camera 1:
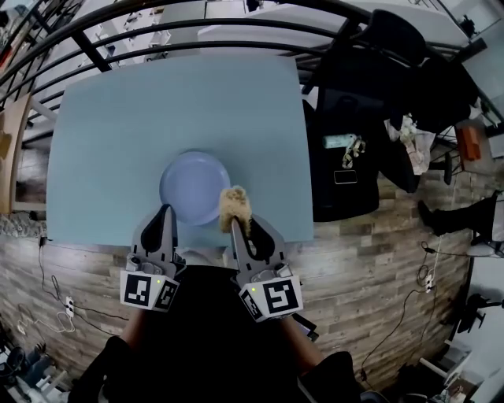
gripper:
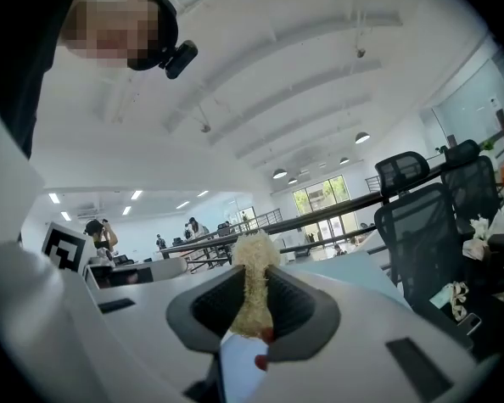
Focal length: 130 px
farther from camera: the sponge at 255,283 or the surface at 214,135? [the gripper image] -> the surface at 214,135
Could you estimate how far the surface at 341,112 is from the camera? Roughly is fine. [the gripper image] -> 11ft
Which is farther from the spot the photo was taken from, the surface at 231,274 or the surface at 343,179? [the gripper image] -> the surface at 343,179
